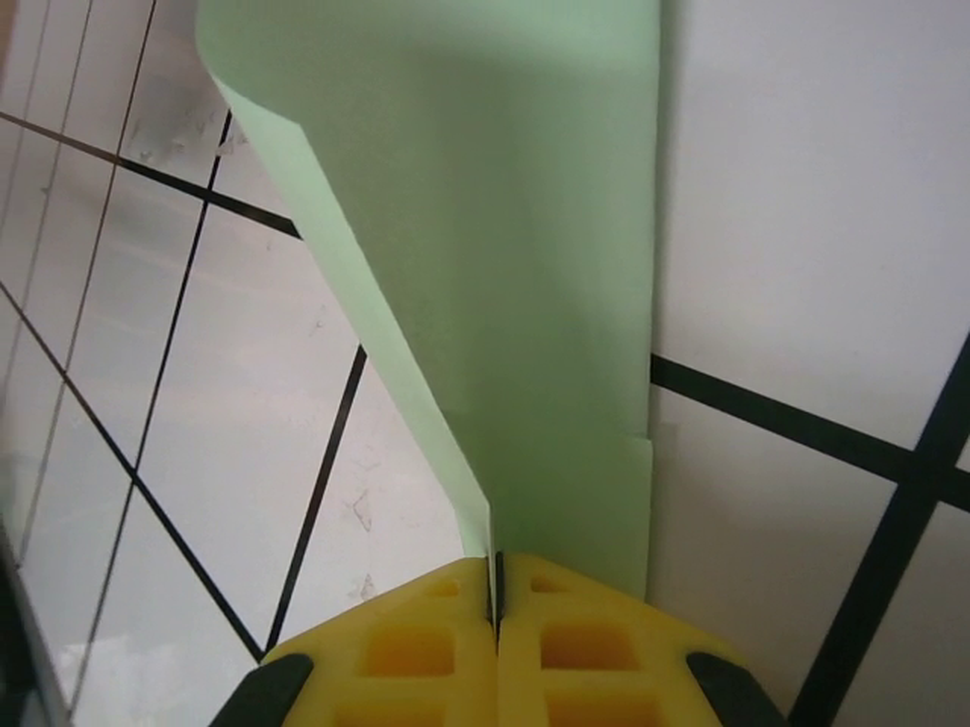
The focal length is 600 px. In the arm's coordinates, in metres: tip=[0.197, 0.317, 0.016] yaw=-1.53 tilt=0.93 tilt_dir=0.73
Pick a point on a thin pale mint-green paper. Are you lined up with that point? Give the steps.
Thin pale mint-green paper: pixel (456, 147)
Going straight down, the gripper lands at: (525, 585)
Error right in the picture ≈ 0.004 m
Error up in the picture ≈ 0.070 m
Picture right, in the arm's axes = (cos(yaw), sin(yaw)) = (cos(-1.53), sin(-1.53)) = (0.041, -0.999)
Picture up, in the arm's axes = (-sin(yaw), cos(yaw)) = (0.999, 0.041)
Move = error right * picture right + error up * picture up = 0.004 * (0.041, -0.999) + 0.070 * (0.999, 0.041) = (0.070, -0.001) m
Target = tip + move = (0.197, 0.317) + (0.070, -0.001) = (0.267, 0.316) m
Length of the move = sqrt(0.070^2 + (-0.001)^2) = 0.070 m
Lined up (within 0.02 m)? 0.070 >= 0.02, so no
